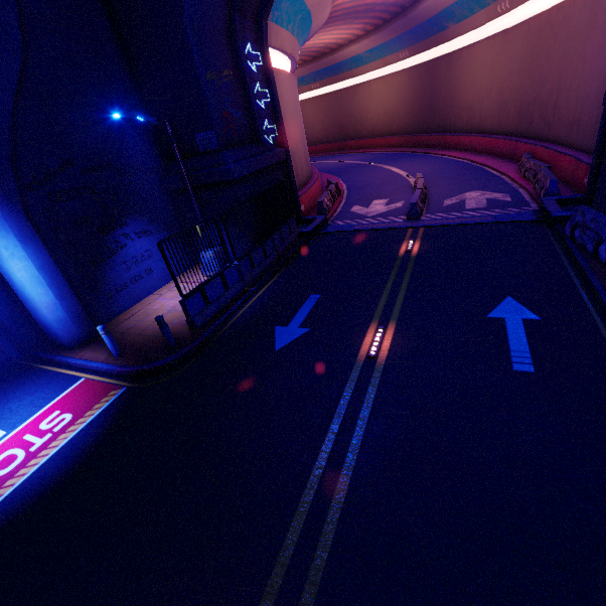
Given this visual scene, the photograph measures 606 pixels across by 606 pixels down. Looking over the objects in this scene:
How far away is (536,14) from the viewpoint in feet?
59.1

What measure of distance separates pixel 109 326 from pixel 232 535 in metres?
9.09

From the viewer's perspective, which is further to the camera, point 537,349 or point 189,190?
point 189,190

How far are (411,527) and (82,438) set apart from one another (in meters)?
6.97

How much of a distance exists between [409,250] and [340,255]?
274 centimetres

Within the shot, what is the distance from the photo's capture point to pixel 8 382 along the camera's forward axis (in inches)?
393

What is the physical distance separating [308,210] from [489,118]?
1726 centimetres

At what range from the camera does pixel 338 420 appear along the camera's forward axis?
20.4ft

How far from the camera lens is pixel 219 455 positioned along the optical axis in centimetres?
611

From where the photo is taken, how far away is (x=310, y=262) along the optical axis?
1334 centimetres

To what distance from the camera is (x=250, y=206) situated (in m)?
12.1

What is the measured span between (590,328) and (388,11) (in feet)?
110

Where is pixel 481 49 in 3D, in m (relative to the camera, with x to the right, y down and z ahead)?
(13.49, -19.09, 23.81)

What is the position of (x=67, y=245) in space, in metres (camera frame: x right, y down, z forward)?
(-7.47, -1.85, 10.45)

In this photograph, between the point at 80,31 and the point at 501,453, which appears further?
the point at 80,31

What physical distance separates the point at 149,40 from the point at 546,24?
20312 millimetres

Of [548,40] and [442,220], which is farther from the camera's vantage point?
[548,40]

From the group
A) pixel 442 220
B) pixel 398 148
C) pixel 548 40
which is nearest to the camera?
pixel 442 220

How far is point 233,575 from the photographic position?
4.41 meters

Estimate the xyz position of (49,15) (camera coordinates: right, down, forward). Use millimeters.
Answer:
(-7538, -8575, 9756)

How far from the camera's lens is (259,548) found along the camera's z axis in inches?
182

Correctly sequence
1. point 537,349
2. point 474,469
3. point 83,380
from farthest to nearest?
point 83,380 > point 537,349 > point 474,469

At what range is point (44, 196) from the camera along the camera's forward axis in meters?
9.83
